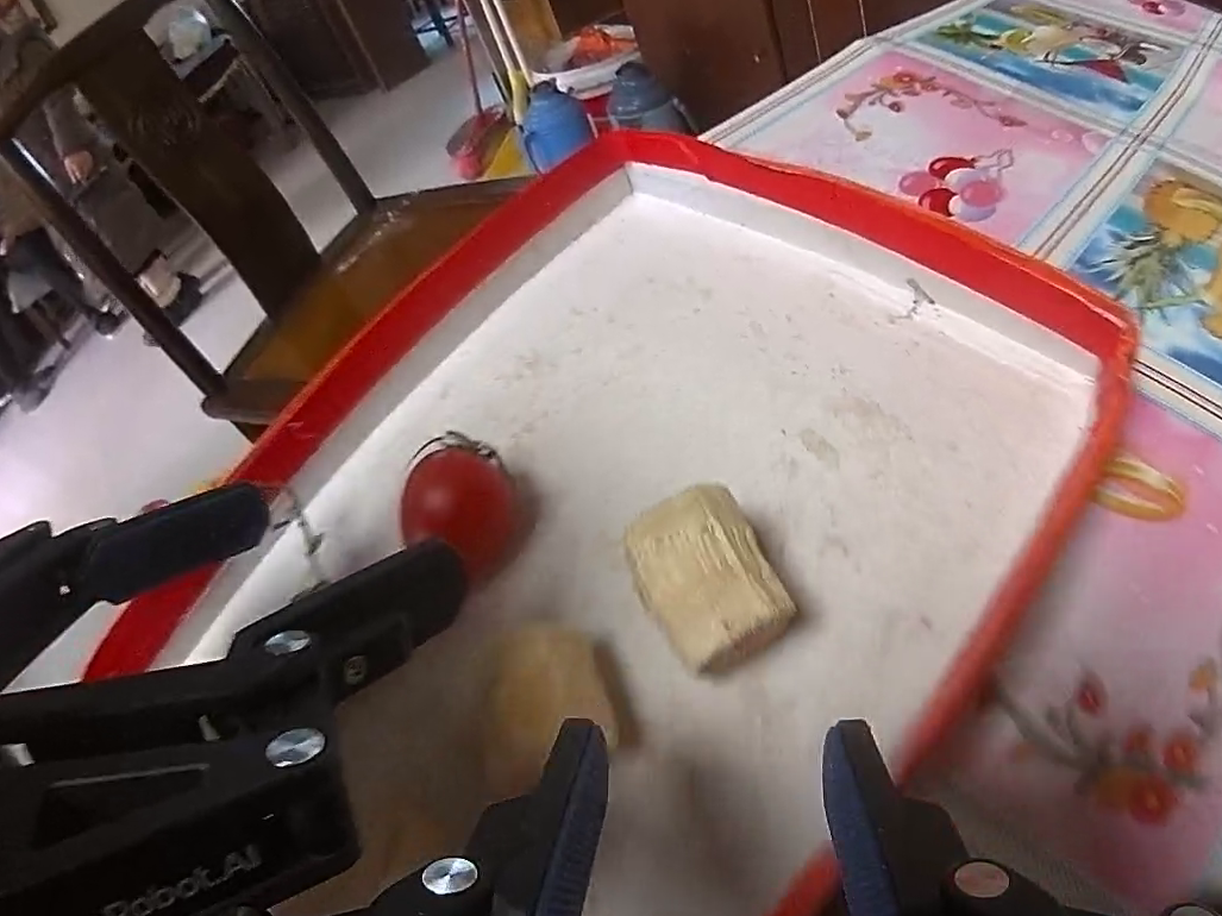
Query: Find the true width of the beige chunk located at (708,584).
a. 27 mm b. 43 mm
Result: a
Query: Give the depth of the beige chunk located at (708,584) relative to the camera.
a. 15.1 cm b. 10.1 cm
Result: a
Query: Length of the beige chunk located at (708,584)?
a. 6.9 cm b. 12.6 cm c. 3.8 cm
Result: c
